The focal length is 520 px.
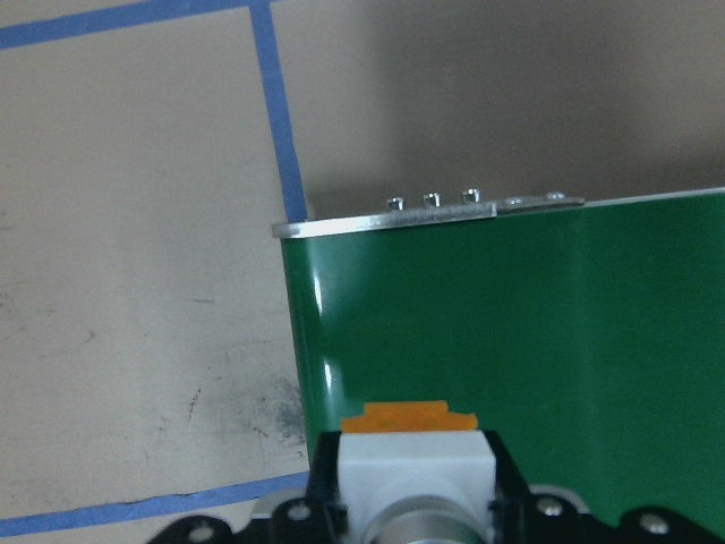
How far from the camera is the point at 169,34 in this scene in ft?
0.821

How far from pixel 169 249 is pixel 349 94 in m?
0.118

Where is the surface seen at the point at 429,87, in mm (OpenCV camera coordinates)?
(30, -88, 256)

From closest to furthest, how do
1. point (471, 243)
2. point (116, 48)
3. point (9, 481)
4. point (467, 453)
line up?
point (467, 453) < point (471, 243) < point (116, 48) < point (9, 481)

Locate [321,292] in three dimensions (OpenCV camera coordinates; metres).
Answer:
(-0.018, 0.009, 0.197)

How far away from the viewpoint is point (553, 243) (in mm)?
197

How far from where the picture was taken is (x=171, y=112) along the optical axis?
0.835 ft

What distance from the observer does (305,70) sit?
0.254 meters

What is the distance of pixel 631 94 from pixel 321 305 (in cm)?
18.9

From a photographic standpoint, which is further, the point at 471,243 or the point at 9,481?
the point at 9,481

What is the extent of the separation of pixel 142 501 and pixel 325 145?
211mm

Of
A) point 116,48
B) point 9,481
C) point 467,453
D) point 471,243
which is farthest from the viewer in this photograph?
point 9,481

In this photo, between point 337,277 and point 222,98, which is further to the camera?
point 222,98

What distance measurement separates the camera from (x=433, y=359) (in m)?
0.201

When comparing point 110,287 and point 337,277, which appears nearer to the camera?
point 337,277

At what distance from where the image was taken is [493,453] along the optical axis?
13.6 cm

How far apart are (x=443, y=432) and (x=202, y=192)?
177 mm

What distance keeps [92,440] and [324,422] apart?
0.490ft

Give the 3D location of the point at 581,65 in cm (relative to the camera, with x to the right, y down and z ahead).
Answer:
(10.4, -10.0, 25.6)

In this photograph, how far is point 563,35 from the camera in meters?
0.254

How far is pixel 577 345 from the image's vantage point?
0.662 ft

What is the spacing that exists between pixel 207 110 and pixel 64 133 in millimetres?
71

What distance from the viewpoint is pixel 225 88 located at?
25.4 centimetres
